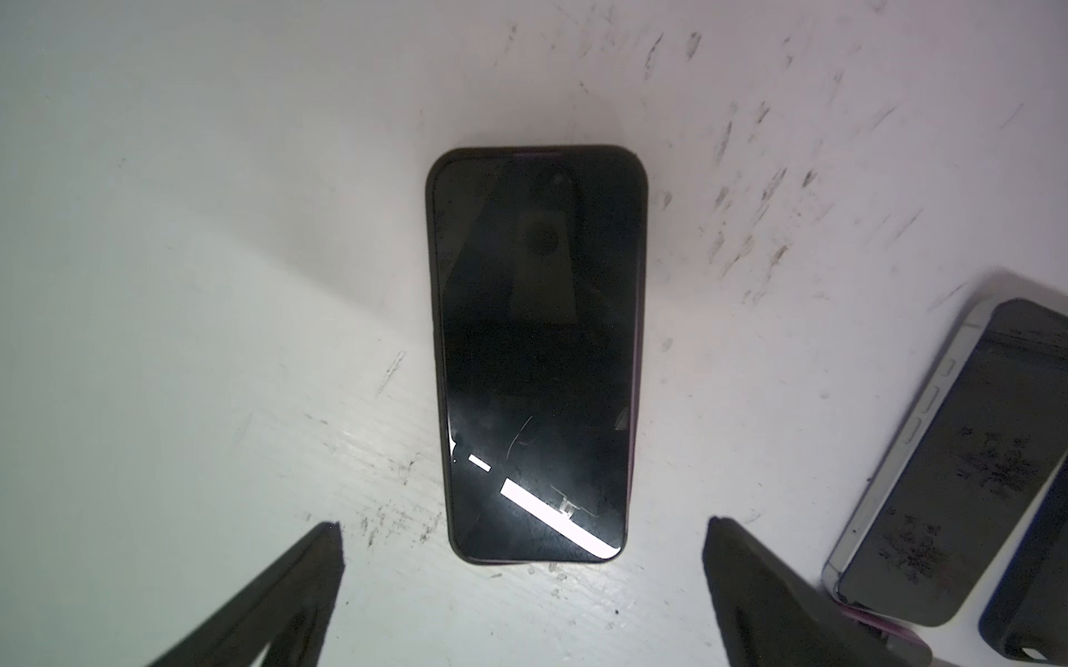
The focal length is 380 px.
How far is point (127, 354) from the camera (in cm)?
13.8
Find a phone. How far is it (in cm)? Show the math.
Position in the image: (535, 216)
Endpoints: (536, 147), (542, 560)
Span in the image = sqrt((542 - 536)^2 + (560 - 147)^2) = 413 px
Physical span: about 15.0 cm
Distance from the camera = focal length * physical span / span in the image = 380 * 15.0 / 413 = 13.8 cm
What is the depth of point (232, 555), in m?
0.158
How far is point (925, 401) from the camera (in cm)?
16.4
